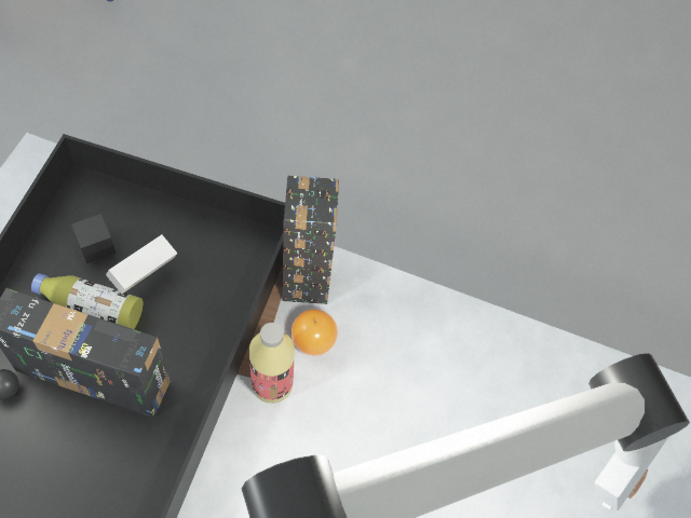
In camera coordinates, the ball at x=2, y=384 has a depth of 1.18 metres.
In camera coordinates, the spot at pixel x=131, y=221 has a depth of 1.38 metres.
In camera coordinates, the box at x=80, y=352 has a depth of 1.09 metres.
